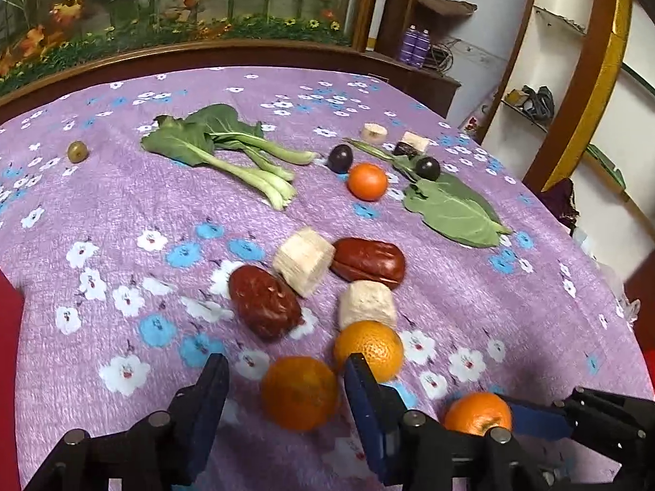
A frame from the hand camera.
In camera terms, the target is the orange at (300, 393): what left/right, up/down and forward/back move should the big leaf at (454, 207) make to get there?
(A) 0.150m right, 0.113m up and 0.128m back
(B) 0.150m left, 0.113m up and 0.128m back
(C) 0.150m right, 0.113m down and 0.128m back
(D) 0.150m left, 0.113m down and 0.128m back
D
Hey, quick question: would the orange at (300, 393) be too wide for the gripper if the fingers open to 0.02m?
(A) Yes
(B) No
A
